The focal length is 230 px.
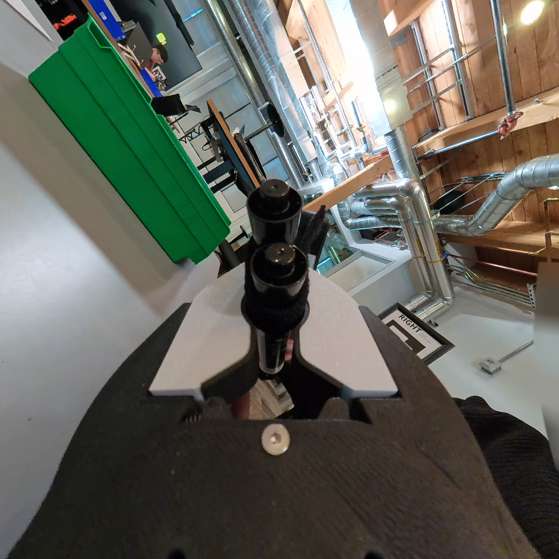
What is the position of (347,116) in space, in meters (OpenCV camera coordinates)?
(1.128, -2.702, 3.876)

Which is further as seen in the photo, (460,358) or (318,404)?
(460,358)

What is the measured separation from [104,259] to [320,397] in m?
0.227

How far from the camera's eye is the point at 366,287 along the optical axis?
127.72 inches

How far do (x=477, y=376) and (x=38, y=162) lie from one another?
3111mm

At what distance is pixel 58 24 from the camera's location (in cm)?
209.6

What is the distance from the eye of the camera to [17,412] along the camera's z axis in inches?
3.91

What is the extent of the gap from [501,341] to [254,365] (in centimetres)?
332.6

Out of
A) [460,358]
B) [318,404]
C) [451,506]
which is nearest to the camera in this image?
[451,506]

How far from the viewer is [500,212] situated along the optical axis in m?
1.963

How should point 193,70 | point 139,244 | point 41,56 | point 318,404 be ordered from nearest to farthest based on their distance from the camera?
point 318,404 < point 139,244 < point 41,56 < point 193,70

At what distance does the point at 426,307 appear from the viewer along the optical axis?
3002mm

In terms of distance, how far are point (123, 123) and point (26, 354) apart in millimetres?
304

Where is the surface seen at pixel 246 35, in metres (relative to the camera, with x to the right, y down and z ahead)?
(-0.628, -4.585, 4.415)

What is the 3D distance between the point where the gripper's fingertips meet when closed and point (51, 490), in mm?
119

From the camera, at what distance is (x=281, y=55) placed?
13.123ft

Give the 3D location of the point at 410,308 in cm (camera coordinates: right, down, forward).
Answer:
(174.9, 38.3, 313.5)

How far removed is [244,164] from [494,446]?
175.8 cm

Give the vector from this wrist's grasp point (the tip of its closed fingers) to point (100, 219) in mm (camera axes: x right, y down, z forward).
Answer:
(-185, -53, 101)

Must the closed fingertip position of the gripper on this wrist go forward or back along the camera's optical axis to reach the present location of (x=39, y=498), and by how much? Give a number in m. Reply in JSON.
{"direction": "back", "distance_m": 0.054}

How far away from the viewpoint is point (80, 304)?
0.525 feet

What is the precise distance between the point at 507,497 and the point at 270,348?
32.6cm

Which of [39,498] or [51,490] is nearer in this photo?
[51,490]

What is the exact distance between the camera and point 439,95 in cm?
240.4

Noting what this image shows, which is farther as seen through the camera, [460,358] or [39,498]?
[460,358]

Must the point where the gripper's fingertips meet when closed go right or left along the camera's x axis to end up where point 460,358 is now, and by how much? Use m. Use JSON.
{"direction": "right", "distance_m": 1.894}

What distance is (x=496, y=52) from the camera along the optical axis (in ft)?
6.720
